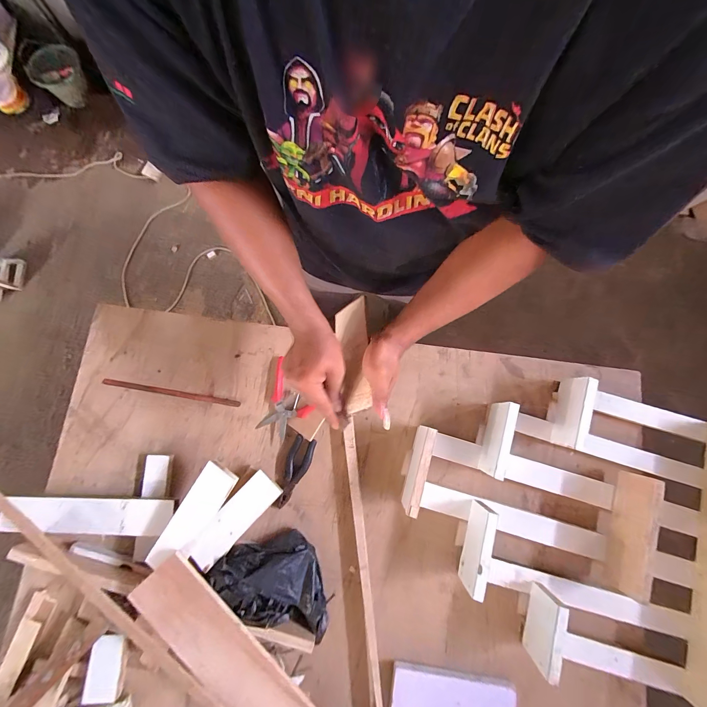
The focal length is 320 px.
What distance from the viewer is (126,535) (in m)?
0.60

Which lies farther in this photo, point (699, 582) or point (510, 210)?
point (699, 582)

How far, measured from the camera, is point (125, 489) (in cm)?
63.7

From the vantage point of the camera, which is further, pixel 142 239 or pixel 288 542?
pixel 142 239

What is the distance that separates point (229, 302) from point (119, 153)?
2.844ft

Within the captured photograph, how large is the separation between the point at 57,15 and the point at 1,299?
1208 mm

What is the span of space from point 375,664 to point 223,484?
1.409ft

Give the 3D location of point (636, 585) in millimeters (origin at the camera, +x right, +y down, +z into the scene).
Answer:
(465, 381, 519)

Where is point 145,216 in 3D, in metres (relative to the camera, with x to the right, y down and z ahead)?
(-1.033, -0.681, 1.564)

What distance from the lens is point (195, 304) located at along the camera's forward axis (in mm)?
1385

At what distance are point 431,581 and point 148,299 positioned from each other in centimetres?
148.9

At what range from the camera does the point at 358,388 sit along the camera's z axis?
0.45 meters

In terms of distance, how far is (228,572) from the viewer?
1.801ft

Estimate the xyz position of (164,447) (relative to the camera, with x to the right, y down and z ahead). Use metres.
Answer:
(-0.388, 0.194, 0.650)

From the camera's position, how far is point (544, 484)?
2.056 ft

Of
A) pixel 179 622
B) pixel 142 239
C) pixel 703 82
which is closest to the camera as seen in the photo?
pixel 703 82

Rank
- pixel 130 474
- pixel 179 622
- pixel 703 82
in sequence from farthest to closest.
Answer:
1. pixel 130 474
2. pixel 179 622
3. pixel 703 82

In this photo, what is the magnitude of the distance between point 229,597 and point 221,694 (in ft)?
0.48

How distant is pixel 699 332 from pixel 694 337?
2.9 centimetres

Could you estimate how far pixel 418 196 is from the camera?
33.6 cm

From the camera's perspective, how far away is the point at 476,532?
22.22 inches

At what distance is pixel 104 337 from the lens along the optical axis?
68.6 centimetres

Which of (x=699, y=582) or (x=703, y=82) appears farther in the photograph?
(x=699, y=582)
